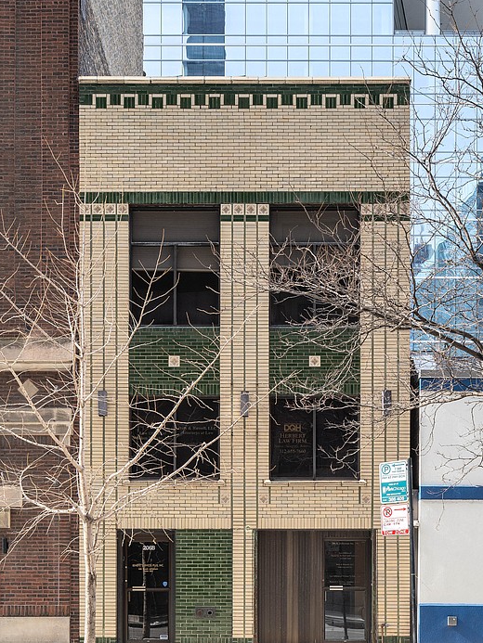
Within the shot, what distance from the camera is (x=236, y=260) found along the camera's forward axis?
64.4 ft

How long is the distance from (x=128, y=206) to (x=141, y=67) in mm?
13691

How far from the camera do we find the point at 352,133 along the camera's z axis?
19816 mm

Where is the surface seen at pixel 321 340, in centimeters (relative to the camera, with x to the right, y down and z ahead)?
(154, 37, 1954)

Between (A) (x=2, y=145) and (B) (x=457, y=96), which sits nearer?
(B) (x=457, y=96)

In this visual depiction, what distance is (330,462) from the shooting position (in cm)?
1962

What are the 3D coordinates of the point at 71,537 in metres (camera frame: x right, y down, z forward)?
(-3.22, 4.09, 19.27)

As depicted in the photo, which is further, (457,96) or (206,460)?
(206,460)

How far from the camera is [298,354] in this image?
1961cm

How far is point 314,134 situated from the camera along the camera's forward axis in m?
19.9

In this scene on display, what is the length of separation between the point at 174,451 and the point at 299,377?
9.13 ft

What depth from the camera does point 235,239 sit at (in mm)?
19695

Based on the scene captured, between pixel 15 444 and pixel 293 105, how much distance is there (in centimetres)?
847

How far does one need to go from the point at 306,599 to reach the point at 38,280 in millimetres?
7934

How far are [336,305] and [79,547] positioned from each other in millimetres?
6872

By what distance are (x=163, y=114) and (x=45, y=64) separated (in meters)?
2.54

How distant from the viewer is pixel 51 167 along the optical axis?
19.9 meters

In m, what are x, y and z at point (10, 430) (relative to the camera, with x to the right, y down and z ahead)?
(-3.86, 1.83, 17.04)

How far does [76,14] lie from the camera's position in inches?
797

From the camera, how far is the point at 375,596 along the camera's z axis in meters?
19.2
